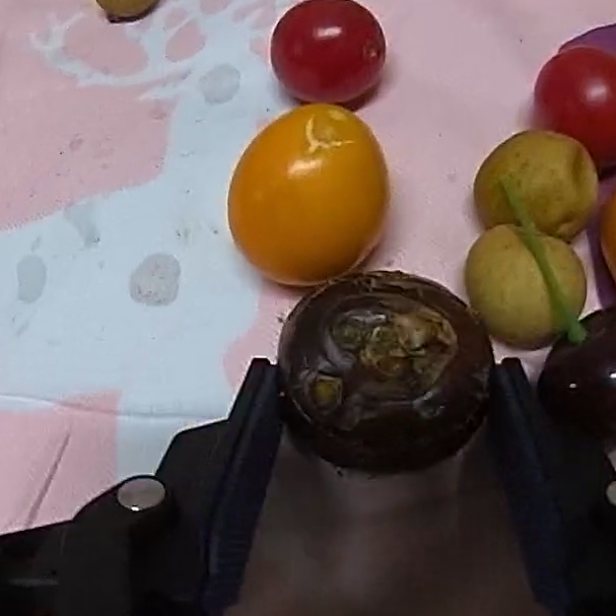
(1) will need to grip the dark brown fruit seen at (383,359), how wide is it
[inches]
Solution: 1.5 in, roughly.
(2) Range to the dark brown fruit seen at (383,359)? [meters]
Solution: About 0.108 m from the camera.
